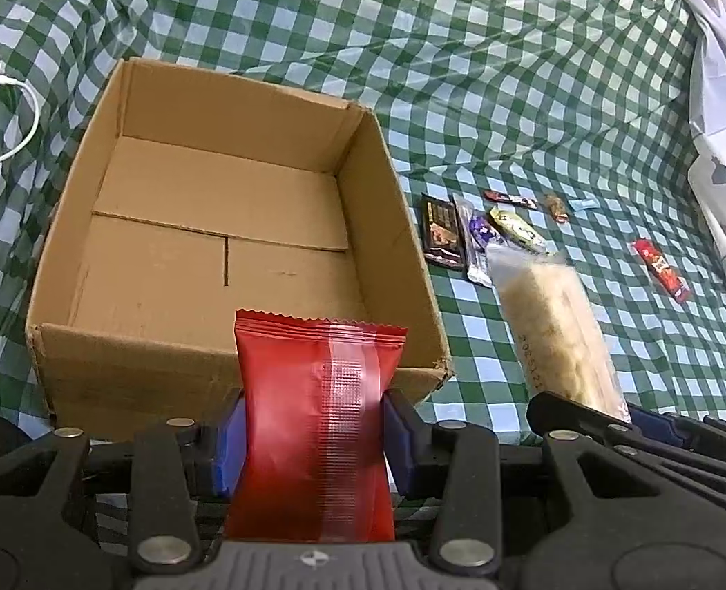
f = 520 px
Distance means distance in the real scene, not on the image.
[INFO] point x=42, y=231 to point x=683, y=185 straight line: 128.4 cm
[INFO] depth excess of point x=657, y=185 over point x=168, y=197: 53.9 cm
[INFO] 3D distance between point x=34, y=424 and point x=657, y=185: 120.9 cm
